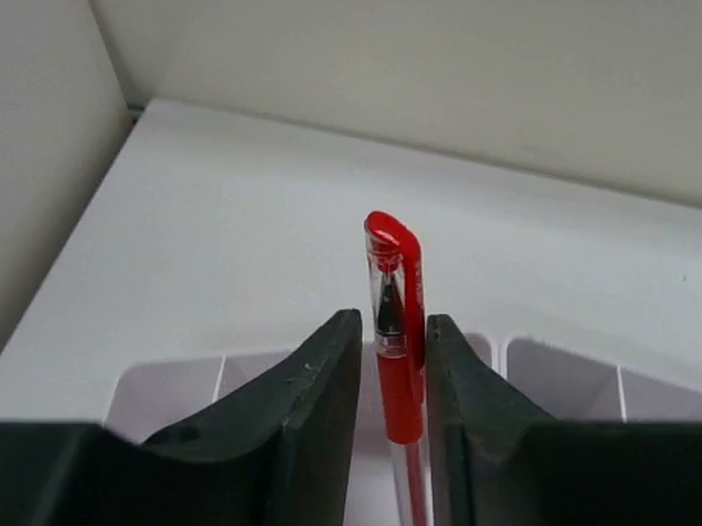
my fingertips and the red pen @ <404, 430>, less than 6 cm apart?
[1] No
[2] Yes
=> [2] Yes
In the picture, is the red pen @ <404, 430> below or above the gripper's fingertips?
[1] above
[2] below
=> [2] below
